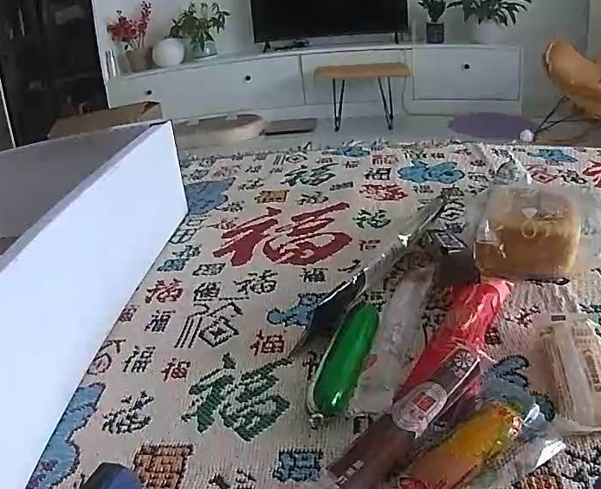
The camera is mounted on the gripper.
(1) Between the spot at (78,114) and the spot at (451,461), what's closest to the camera?
Solution: the spot at (451,461)
(2) Between the spot at (340,25) and the spot at (106,361), what's closest to the camera?
Solution: the spot at (106,361)
(3) Between the spot at (56,218) and the spot at (175,9), what's closest to the camera?
Solution: the spot at (56,218)
(4) How far into the scene is the spot at (239,17), counting from the camera? Answer in m.
Solution: approximately 2.88 m
(5) Measure the spot at (78,114) to the spot at (56,218), straight line. Answer in m.
Solution: approximately 3.19 m
(6) distance from the spot at (451,461) to the spot at (340,25)? Answer in m.
Solution: approximately 2.93 m
(7) How far are the spot at (175,9) and the spot at (239,17) from each other? Answer in m.
Solution: approximately 0.40 m
